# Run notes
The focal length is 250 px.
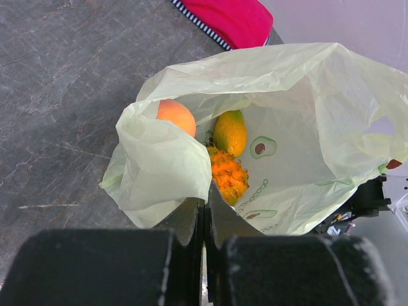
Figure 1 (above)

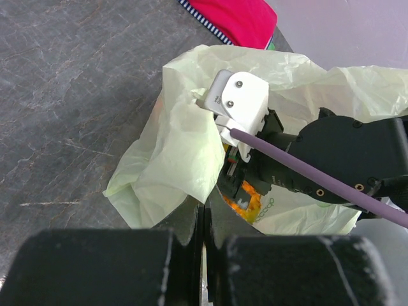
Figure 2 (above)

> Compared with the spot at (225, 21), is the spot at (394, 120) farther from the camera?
No
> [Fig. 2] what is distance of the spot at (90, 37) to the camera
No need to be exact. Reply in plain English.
16 inches from the camera.
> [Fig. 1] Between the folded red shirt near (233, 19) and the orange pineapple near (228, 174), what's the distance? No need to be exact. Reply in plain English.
16 inches or so.
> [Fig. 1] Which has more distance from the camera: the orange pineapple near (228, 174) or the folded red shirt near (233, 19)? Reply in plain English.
The folded red shirt is more distant.
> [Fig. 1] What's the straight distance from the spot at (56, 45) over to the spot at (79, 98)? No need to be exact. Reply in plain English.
Somewhere around 4 inches.
